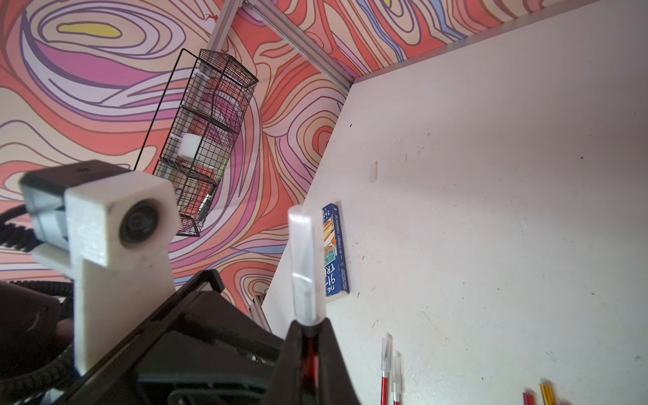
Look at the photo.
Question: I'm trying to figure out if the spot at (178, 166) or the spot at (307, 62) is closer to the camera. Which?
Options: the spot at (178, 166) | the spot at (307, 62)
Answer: the spot at (178, 166)

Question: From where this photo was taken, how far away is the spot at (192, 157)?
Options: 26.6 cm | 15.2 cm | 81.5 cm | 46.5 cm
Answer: 46.5 cm

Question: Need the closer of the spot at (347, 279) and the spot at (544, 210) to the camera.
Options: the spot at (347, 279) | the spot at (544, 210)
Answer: the spot at (544, 210)

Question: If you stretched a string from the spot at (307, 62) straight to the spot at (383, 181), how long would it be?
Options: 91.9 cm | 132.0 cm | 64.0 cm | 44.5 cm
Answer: 44.5 cm

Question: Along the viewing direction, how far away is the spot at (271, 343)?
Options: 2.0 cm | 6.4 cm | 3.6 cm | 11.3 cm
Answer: 11.3 cm

